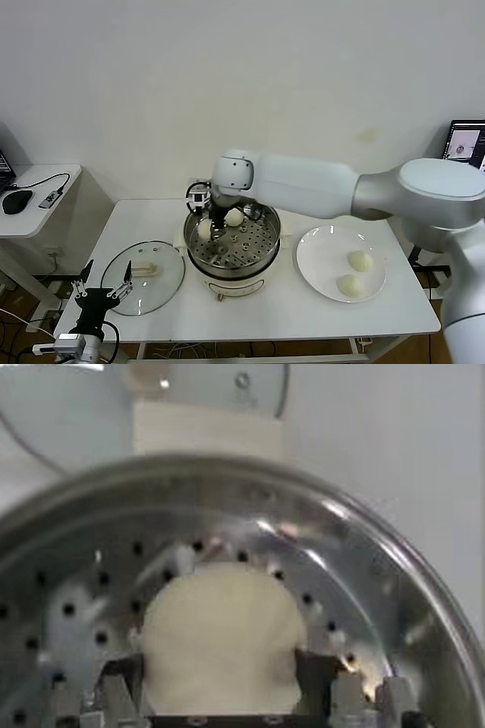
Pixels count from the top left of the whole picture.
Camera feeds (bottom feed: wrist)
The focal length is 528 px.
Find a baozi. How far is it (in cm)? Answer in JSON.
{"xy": [219, 638], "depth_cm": 23.6}
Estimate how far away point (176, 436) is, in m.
0.27
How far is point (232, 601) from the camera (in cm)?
24.0
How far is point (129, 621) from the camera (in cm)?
28.8
